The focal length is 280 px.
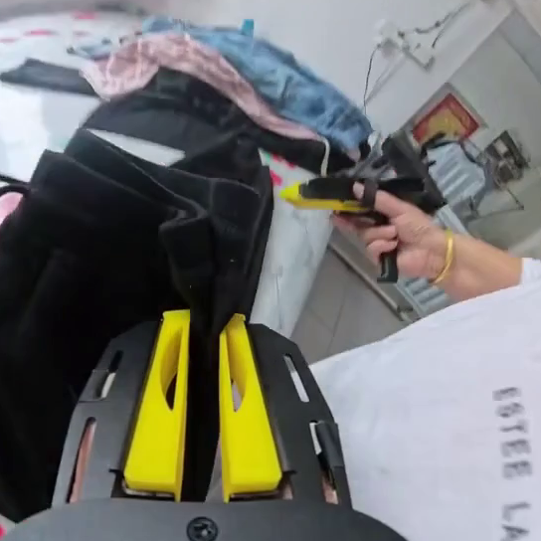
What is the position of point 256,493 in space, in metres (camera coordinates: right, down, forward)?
(-0.001, 0.054, 0.054)

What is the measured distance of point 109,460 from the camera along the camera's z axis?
4.9cm

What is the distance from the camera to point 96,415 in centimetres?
5.9

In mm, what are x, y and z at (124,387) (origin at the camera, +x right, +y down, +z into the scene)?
(-43, 34, 70)

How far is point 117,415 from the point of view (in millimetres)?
61

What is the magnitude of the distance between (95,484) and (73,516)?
0.01m

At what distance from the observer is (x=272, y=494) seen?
5.6 centimetres

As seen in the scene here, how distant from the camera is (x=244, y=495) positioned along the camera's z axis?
0.176 ft

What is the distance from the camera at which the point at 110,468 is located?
0.156ft

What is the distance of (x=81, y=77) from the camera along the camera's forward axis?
1.825 feet

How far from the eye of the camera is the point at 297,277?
1.713 feet

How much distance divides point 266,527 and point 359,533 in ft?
0.07

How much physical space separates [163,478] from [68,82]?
2.915ft

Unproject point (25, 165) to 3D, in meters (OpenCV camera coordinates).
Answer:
(-0.409, -0.207, 0.348)

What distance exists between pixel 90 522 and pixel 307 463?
2.12 inches

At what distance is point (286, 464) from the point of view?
0.06m
